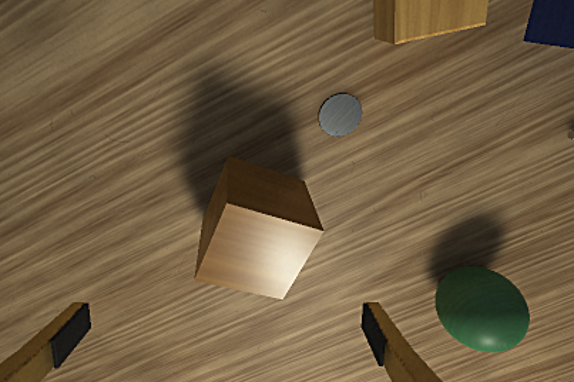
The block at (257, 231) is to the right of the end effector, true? yep
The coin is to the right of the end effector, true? yep
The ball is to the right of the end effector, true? yep
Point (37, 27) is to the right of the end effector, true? nope
